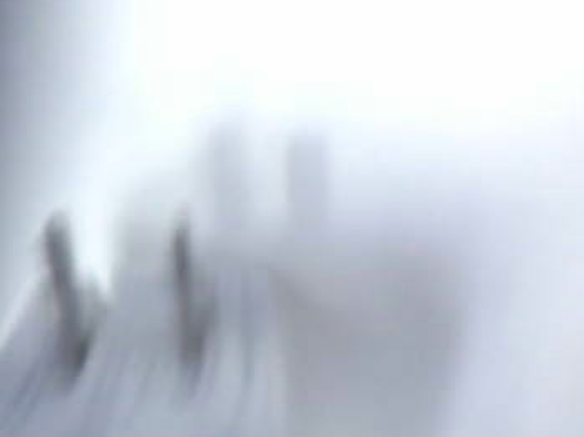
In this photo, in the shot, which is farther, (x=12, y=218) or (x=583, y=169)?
(x=12, y=218)

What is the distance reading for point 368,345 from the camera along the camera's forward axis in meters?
0.095

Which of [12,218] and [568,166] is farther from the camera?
[12,218]

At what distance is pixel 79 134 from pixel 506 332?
0.057 meters

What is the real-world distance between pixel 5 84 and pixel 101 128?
1.4cm

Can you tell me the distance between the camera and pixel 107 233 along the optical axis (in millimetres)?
100

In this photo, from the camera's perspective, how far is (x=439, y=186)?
85 mm

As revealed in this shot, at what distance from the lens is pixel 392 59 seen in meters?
0.082

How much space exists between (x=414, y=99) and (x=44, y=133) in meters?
0.047

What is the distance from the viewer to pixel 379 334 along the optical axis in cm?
9.4

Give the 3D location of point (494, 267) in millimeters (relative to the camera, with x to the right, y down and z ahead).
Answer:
(22, 5, 87)

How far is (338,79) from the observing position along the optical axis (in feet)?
0.275

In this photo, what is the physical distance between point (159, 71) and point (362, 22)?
0.079 feet

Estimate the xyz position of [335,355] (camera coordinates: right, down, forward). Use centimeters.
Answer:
(0.6, 1.8, 9.7)

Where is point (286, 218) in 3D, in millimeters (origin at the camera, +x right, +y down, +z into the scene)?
(-1, 0, 91)

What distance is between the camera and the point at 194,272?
0.315ft

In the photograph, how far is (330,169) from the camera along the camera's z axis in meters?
0.087

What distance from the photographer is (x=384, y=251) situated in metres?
0.090
